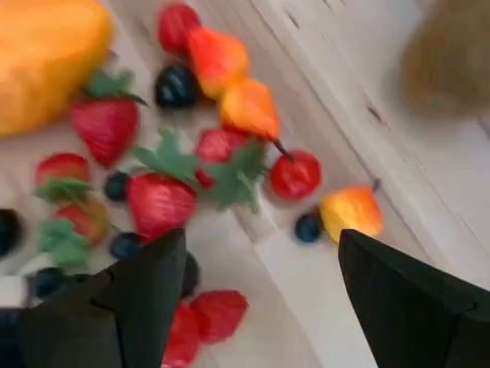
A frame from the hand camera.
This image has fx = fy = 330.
1. How far does the red strawberry at pixel 218,307 sit from the small dark blue ball at pixel 309,223? (Unit: metres) Round it.
It comes to 0.06 m.
